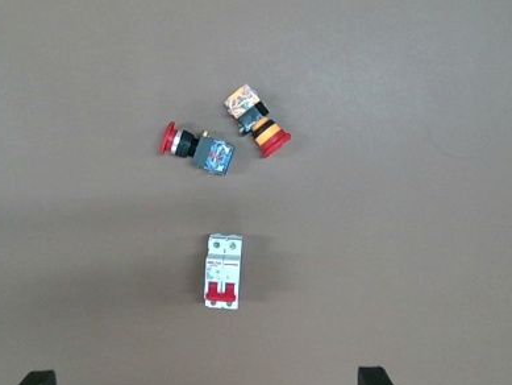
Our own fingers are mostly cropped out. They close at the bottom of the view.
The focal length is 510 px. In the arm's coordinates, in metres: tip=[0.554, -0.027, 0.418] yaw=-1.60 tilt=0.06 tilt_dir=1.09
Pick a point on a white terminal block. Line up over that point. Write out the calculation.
White terminal block: pixel (221, 278)
Spot straight below the gripper: (246, 210)
Error right in the picture ≈ -0.025 m
Error up in the picture ≈ -0.064 m
Picture right, in the arm's axes = (cos(yaw), sin(yaw)) = (cos(-1.60), sin(-1.60)) = (-0.029, -1.000)
Picture up, in the arm's axes = (-sin(yaw), cos(yaw)) = (1.000, -0.029)
Move = error right × picture right + error up × picture up = -0.025 × (-0.029, -1.000) + (-0.064) × (1.000, -0.029) = (-0.063, 0.027) m
Target = tip + move = (0.554, -0.027) + (-0.063, 0.027) = (0.491, 0.000) m
Distance to move = √((-0.063)² + 0.027²) = 0.069 m
Lined up before the move (within 0.02 m)? 0.069 ≥ 0.02, so no
